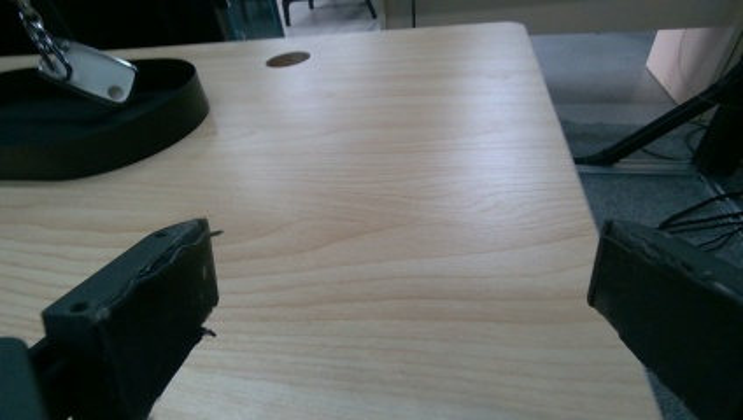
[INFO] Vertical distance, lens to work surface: 13 centimetres
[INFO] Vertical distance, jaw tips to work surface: 5 centimetres
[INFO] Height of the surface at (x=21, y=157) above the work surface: 2 centimetres
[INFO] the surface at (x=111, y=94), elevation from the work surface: 2 centimetres
